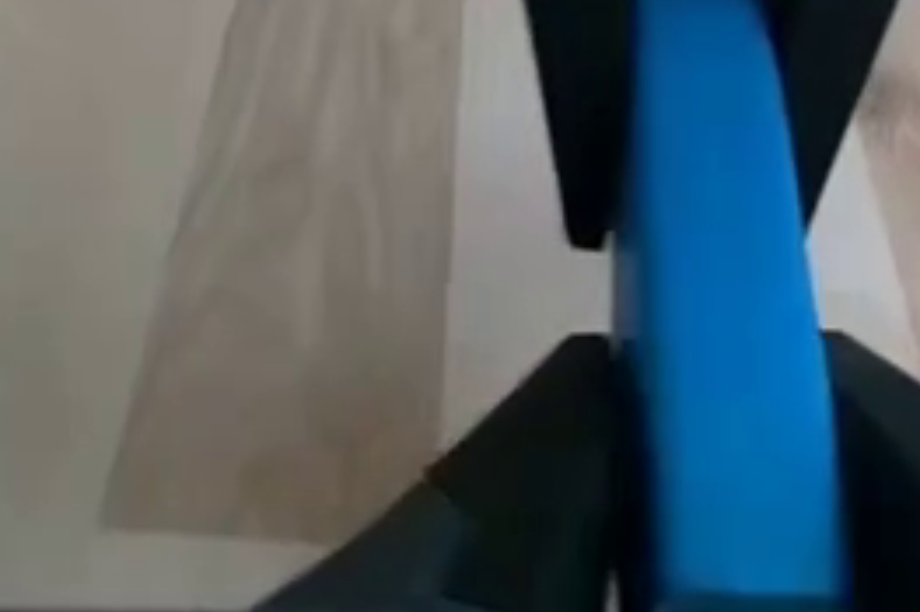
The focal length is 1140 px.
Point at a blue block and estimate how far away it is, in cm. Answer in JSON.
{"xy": [732, 571], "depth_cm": 7.8}
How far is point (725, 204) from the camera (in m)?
0.099
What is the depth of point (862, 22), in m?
0.113
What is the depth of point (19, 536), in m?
0.149
